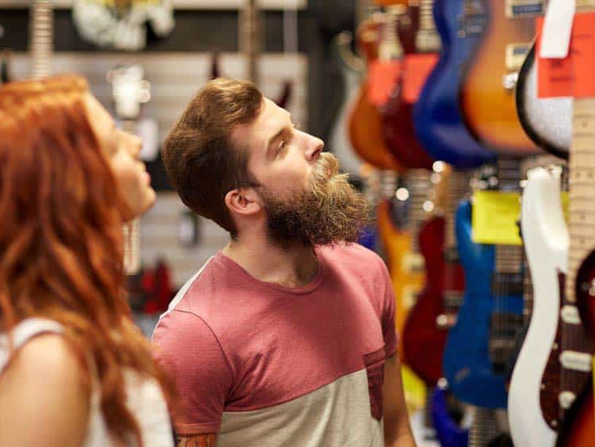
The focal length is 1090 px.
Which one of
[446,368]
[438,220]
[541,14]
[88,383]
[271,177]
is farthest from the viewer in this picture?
[438,220]

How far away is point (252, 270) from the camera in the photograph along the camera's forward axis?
2146 mm

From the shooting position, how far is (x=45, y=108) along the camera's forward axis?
1.50 metres

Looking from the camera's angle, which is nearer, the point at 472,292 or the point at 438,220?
the point at 472,292

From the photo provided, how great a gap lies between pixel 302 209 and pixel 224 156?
0.61ft

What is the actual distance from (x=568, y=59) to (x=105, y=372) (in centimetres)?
86

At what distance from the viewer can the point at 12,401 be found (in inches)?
55.8

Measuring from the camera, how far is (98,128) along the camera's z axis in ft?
5.11

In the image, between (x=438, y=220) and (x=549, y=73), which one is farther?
(x=438, y=220)

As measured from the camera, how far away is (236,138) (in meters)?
2.13

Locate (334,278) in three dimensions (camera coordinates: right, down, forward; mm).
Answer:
(74, 111, 2204)

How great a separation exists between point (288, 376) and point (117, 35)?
3.83m

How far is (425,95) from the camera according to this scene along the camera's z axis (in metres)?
3.14

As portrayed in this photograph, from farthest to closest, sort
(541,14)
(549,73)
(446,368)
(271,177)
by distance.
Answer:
(446,368)
(541,14)
(271,177)
(549,73)

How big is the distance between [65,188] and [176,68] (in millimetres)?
4600

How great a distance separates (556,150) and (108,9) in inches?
150

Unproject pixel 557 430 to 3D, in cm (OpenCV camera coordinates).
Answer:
(42, 33, 177)

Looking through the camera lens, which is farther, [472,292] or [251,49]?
[251,49]

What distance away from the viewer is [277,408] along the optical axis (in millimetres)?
2023

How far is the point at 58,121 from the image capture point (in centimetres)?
149

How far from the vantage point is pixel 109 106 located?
6.02 m

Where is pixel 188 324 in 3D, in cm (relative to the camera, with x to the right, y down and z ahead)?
(-20, 19, 201)

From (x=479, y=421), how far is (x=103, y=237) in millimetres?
1725
